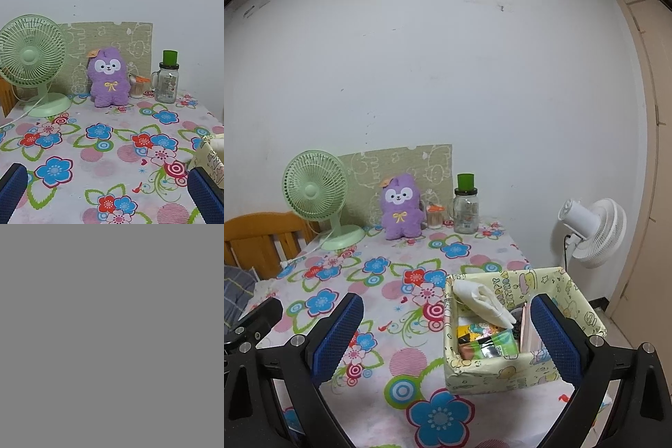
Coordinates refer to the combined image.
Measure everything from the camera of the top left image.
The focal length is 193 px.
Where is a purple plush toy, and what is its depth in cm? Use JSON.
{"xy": [109, 78], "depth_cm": 65.2}
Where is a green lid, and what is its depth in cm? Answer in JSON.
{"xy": [170, 58], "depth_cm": 62.7}
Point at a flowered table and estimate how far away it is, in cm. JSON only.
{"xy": [91, 157], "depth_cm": 43.1}
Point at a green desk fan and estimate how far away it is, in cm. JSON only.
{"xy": [32, 60], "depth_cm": 48.9}
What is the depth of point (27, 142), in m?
0.481
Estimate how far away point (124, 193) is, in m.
0.335
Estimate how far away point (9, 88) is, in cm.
70.3
